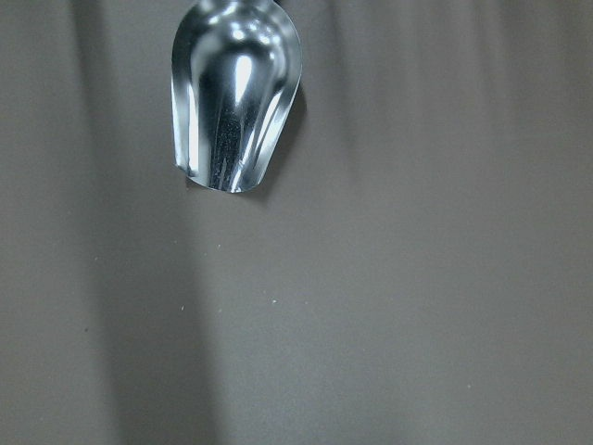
Determine whether pixel <410, 97> is located at a distance greater than 0.5 m from the camera. Write 1 for yes and 0 for no. 0
How far away does pixel <538, 324> sit from the point where this was shot? Answer in metres. Reply in plain English. The depth of pixel <538, 324> is 0.370 m.
Give the depth of pixel <98, 408> relative to the camera. Answer in metres. Reply in plain English. Looking through the camera, pixel <98, 408> is about 0.360 m away.
camera to pixel <229, 195> distance pls
Answer in metres. Reply in plain English. The range from the camera to pixel <229, 195> is 0.356 m.
Estimate the real-world distance between pixel <479, 301> and pixel <98, 408>. Answer in metres. Reply in plain English. As the crow flies, pixel <479, 301> to pixel <98, 408> is 0.336 m.
What's the depth of pixel <479, 301> in this frame? Answer in metres. Reply in plain English. Looking through the camera, pixel <479, 301> is about 0.368 m away.
Does pixel <522, 36> sit beyond the 0.2 m mark from the camera? Write 1 for yes and 0 for no. 1
